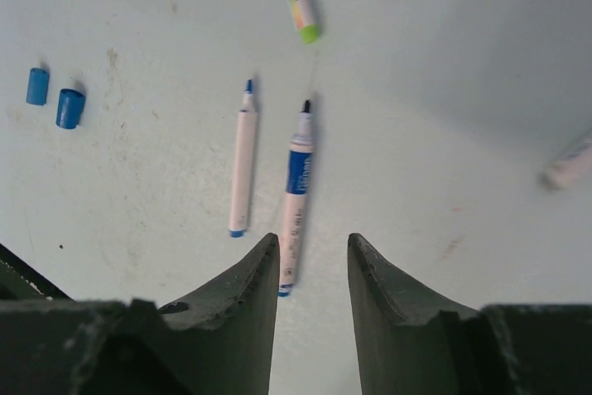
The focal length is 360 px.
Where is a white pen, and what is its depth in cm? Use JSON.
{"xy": [302, 140], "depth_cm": 22.7}
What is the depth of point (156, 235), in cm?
30.7
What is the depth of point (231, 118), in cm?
24.8
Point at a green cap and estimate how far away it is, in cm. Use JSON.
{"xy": [310, 32], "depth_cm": 20.5}
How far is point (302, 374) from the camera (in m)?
0.29
